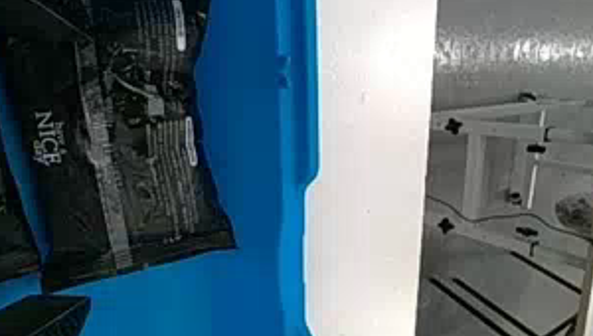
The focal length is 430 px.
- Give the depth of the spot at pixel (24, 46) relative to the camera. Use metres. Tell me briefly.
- It's about 0.161 meters away.
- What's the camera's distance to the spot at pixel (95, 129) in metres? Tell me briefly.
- Somewhere near 0.173 meters.
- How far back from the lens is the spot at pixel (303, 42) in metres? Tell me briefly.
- 0.176 meters or so.
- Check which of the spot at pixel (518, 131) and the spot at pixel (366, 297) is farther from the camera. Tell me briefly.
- The spot at pixel (518, 131), it's more distant.
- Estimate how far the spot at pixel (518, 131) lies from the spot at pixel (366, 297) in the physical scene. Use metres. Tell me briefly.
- roughly 0.841 meters
